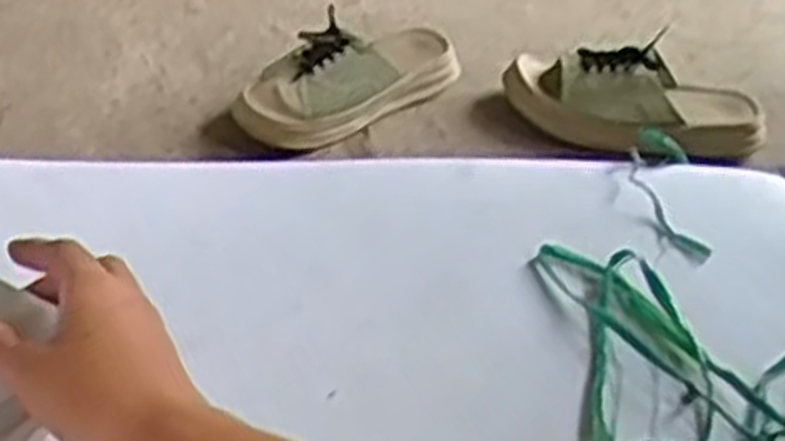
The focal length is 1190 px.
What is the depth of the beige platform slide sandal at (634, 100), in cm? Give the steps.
Opposite edges: (502, 86), (759, 105)
Physical size across the view ≈ 24.1 cm
Size in the image = √((759 - 502)² + (105 - 86)²) = 258 px
Distance from the camera = focal length · physical size / size in the image = 1190 · 24.1 / 258 = 111.2 cm
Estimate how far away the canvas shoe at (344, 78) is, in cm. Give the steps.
Opposite edges: (237, 126), (439, 31)
Physical size across the view ≈ 21.0 cm
Size in the image = √((439 - 237)² + (126 - 31)²) = 223 px
Distance from the camera = focal length · physical size / size in the image = 1190 · 21.0 / 223 = 112.1 cm
